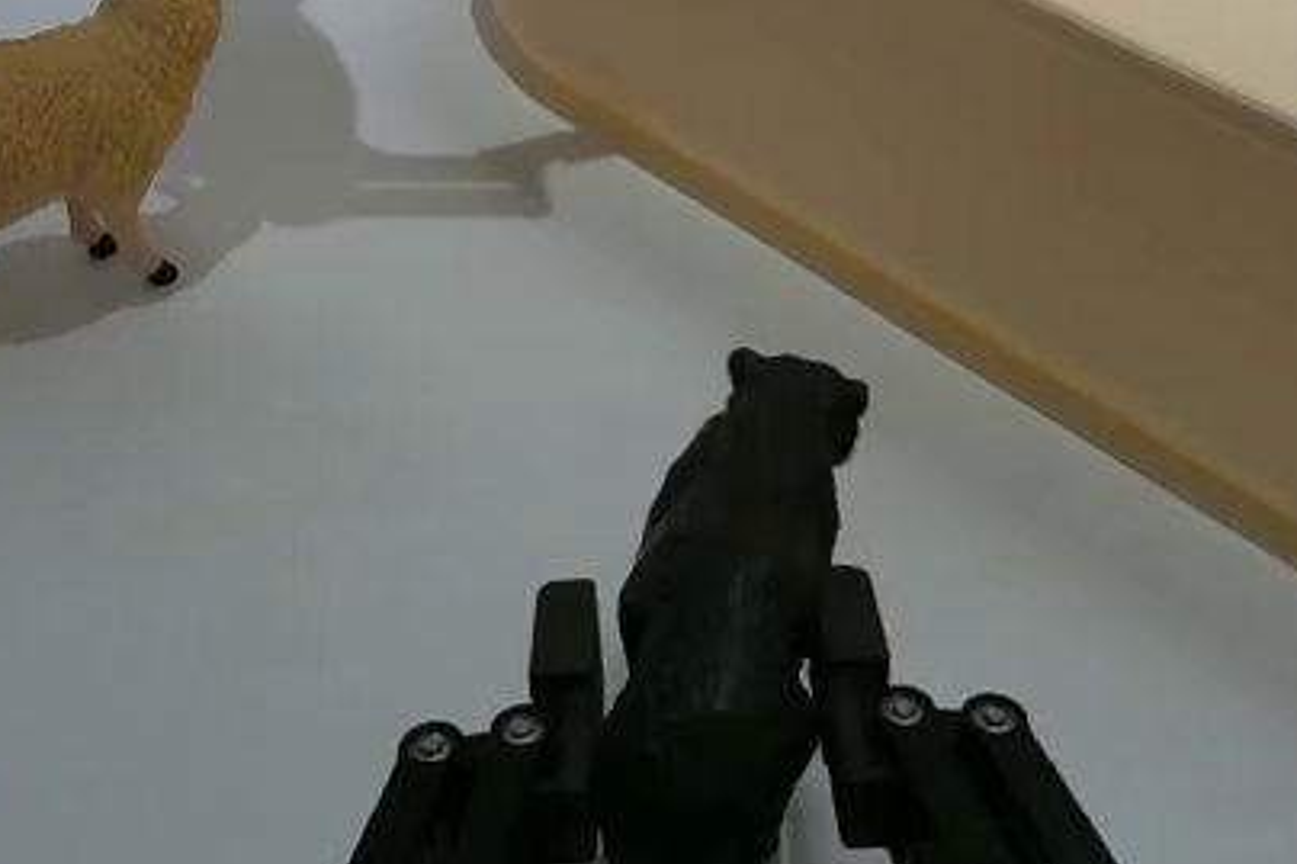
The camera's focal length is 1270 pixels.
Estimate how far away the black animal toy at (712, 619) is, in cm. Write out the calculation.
Actual size ≈ 2.5 cm
Edge pixels: (621, 605), (815, 635)
Apparent size = sqrt((815 - 621)^2 + (635 - 605)^2) = 196 px
Distance from the camera = focal length * actual size / apparent size = 1270 * 2.5 / 196 = 16.2 cm
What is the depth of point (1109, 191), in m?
0.206
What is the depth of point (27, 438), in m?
0.218
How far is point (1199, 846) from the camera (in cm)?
19.0
